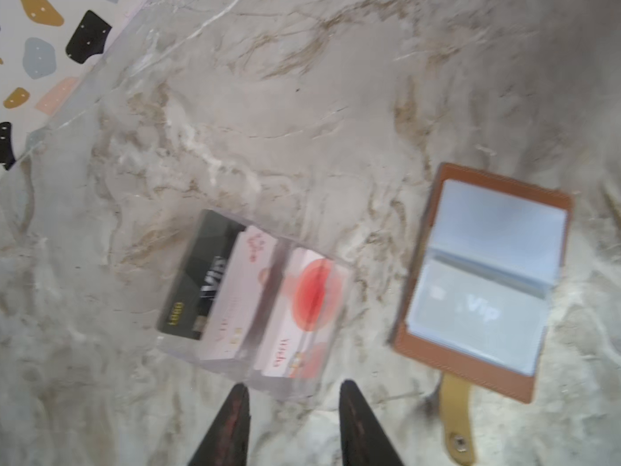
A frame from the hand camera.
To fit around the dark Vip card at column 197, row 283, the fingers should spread 3 cm.
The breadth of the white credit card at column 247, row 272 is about 3 cm.
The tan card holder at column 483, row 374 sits 23 cm from the camera.
